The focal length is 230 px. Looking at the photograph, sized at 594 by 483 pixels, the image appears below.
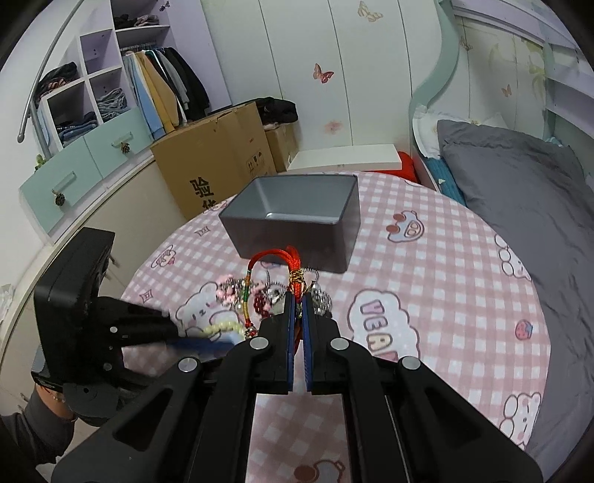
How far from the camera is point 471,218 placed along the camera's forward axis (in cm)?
24.8

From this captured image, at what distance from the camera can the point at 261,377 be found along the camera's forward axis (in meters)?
0.066

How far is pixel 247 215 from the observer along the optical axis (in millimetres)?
304

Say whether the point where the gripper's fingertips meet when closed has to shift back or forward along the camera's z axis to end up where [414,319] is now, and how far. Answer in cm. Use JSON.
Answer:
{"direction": "forward", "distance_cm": 4.8}

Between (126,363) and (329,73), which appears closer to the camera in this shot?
(126,363)

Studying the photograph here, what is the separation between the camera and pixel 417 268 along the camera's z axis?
0.217 metres

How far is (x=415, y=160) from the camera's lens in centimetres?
113.2

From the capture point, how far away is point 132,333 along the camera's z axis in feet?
0.450

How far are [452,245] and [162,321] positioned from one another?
31.5cm

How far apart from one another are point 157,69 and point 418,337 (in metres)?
1.482

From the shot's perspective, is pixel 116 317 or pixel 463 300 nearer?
pixel 116 317

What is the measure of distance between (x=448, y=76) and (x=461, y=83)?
0.107 meters

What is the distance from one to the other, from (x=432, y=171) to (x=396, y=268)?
3.000 feet

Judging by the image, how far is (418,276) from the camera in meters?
0.209

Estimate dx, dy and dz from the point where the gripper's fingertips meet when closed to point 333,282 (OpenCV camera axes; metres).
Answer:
(0.038, 0.005, 0.103)

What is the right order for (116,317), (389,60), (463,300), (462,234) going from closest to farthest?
(116,317), (463,300), (462,234), (389,60)

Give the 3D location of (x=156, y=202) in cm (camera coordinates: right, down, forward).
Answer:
(-66.5, -19.2, 94.5)

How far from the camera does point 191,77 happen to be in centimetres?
102.1

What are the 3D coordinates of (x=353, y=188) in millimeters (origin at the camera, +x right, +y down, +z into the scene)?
(62, -57, 234)

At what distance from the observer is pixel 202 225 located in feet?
1.237

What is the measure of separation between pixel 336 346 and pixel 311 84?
4.713ft

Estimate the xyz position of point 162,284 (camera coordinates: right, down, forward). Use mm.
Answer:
(-190, 60, 286)

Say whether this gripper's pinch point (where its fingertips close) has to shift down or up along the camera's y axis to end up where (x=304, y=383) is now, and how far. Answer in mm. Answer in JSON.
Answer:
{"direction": "down", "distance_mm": 77}

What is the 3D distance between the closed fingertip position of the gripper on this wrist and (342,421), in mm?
101

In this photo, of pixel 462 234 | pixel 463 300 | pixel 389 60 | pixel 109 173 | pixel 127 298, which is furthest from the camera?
pixel 389 60

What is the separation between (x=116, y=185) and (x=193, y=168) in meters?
0.358

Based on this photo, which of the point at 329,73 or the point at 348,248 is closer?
the point at 348,248
